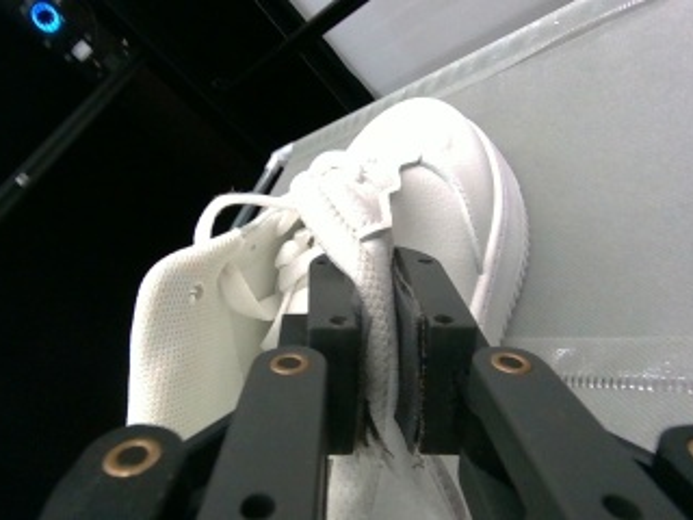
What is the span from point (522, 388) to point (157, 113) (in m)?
1.295

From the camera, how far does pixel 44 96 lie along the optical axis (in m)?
1.039

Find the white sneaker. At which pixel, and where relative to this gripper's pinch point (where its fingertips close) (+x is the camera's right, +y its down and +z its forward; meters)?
(436, 196), offset (0.023, -0.026, 0.036)

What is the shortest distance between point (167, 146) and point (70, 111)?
229mm

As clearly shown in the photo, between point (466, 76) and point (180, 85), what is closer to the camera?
point (466, 76)

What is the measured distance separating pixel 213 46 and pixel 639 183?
1318 millimetres

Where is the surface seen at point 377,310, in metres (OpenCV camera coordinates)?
(0.006, 0.010, 0.089)

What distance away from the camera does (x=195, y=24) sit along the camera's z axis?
1247 millimetres

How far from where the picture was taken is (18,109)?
100.1 centimetres

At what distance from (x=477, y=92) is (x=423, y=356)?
262mm

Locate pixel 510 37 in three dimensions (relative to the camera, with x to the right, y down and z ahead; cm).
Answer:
(10.4, -14.2, 30.3)

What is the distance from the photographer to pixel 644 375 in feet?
0.452

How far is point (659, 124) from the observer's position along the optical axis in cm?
19.2

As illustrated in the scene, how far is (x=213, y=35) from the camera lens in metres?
1.276

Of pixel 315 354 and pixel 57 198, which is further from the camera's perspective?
pixel 57 198

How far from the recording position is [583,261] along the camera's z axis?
177 mm

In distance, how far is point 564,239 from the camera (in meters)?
0.189

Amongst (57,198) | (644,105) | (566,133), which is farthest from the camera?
(57,198)
